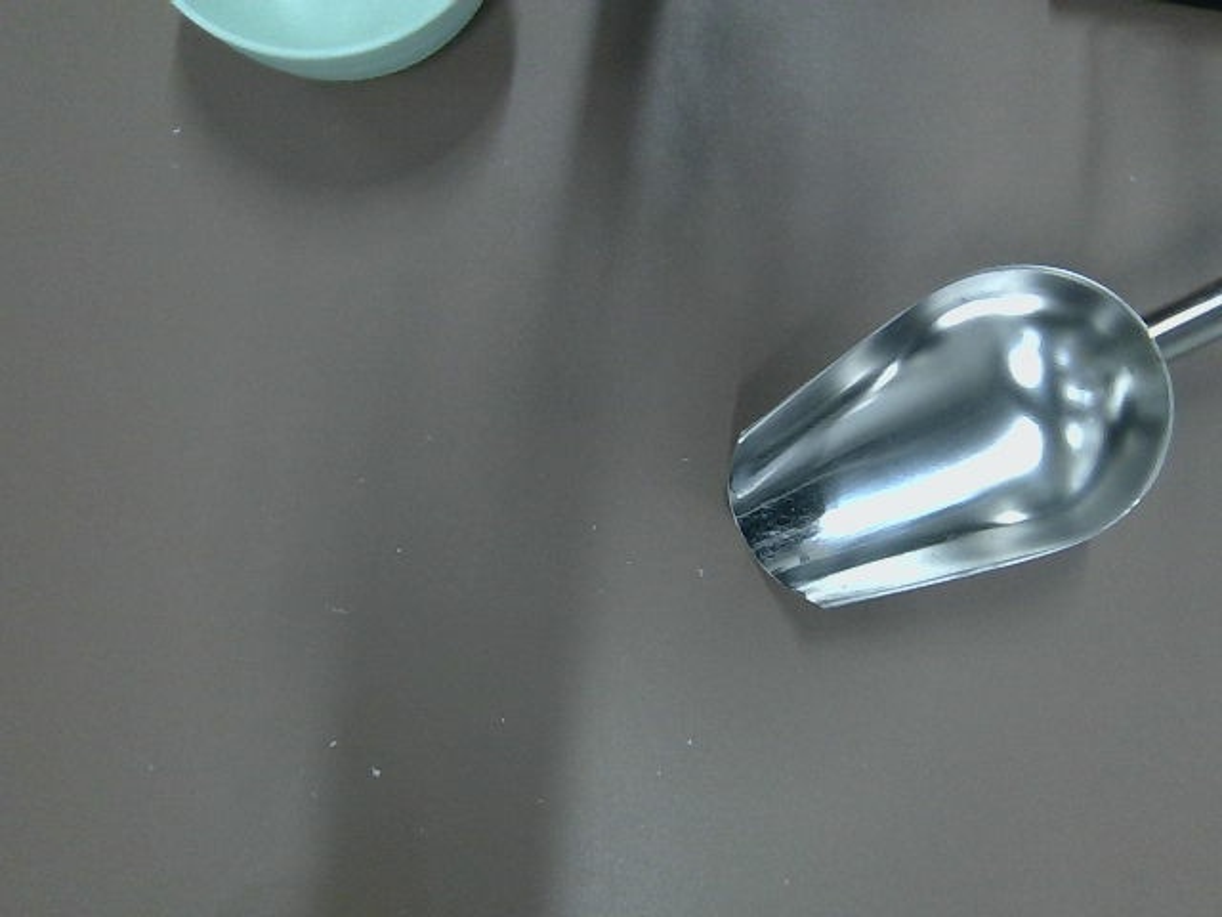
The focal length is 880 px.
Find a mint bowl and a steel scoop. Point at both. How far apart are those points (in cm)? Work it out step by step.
Mint bowl: at (327, 29), depth ≈ 34.7 cm
Steel scoop: at (957, 438), depth ≈ 31.2 cm
Difference across the image ≈ 28.4 cm
Depth difference = 34.7 - 31.2 = 3.5 cm
Straight-line distance = √(difference across the image² + depth difference²) = √(28.4² + 3.5²) = 28.6 cm
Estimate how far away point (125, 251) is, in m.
0.348
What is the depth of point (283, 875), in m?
0.331
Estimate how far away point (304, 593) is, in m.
0.338
